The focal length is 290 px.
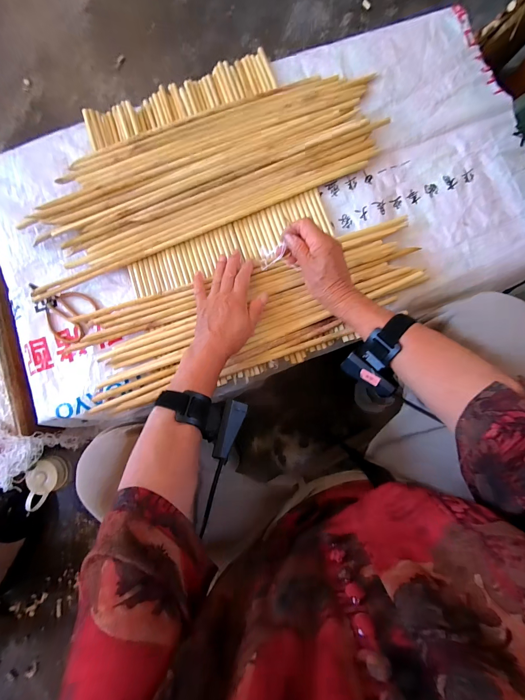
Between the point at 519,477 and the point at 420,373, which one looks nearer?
the point at 519,477

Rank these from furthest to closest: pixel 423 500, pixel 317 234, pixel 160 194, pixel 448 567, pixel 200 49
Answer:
1. pixel 200 49
2. pixel 160 194
3. pixel 317 234
4. pixel 423 500
5. pixel 448 567

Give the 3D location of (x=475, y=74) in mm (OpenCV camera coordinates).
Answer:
(338, -437, 460)

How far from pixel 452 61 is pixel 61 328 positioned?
750 mm

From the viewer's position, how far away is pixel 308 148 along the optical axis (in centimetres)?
44.0

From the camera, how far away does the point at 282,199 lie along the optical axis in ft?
1.476

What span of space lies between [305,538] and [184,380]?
0.199 meters

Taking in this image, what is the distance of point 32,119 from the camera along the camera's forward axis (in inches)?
31.56

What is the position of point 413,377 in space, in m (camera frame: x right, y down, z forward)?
(0.159, 0.029, 0.305)

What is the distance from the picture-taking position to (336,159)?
0.446 meters

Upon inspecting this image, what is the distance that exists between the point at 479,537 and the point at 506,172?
0.521 meters

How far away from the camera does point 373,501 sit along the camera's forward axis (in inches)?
10.87

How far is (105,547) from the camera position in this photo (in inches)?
8.51

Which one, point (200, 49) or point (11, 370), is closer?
point (11, 370)

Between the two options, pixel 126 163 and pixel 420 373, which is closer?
pixel 420 373

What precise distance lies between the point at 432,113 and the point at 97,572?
0.706 metres

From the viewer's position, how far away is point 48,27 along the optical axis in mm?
787

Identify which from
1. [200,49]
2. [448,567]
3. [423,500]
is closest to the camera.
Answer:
[448,567]

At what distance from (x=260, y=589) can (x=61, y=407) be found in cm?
39.1

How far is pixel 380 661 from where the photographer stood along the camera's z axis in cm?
15.2

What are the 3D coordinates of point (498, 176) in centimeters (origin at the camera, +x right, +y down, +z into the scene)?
(35.9, -26.4, 44.2)

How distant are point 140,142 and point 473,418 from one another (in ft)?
1.854

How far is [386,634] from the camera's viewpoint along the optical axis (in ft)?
0.555
